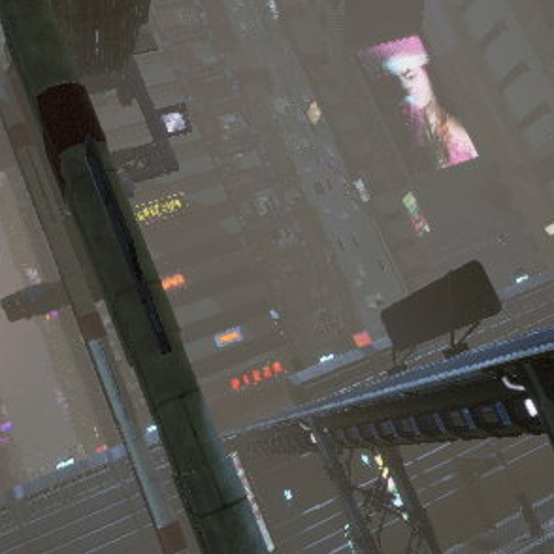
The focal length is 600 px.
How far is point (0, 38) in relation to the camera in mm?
52632

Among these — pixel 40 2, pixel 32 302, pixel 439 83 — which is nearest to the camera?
pixel 40 2

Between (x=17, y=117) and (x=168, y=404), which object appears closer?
(x=168, y=404)

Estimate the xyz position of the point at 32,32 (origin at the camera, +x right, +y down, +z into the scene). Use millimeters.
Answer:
(-4100, -4019, 10047)

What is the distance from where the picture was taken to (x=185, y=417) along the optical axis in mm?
8885

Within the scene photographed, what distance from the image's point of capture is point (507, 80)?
83.2 m

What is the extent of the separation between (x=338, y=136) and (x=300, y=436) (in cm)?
4273

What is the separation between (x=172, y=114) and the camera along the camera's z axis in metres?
30.1

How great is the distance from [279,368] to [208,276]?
10197mm

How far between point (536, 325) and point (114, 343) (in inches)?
1258

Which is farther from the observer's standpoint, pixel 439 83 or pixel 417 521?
pixel 439 83

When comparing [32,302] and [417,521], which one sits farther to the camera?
[32,302]

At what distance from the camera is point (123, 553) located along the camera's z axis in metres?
33.1

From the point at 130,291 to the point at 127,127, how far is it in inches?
1815

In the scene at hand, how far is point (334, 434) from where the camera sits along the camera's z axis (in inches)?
923

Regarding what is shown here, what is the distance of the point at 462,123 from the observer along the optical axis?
210ft

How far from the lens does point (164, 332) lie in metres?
8.92

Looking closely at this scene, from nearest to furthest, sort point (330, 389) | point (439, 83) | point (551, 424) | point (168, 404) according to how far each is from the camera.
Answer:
point (168, 404) → point (551, 424) → point (330, 389) → point (439, 83)

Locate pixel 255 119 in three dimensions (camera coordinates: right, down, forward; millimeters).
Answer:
(-2373, -14835, 59319)

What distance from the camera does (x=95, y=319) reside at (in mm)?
24188

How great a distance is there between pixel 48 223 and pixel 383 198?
42.8 metres

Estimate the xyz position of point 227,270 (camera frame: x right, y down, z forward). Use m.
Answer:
(-4.37, -0.35, 50.40)

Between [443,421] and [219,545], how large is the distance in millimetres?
9348
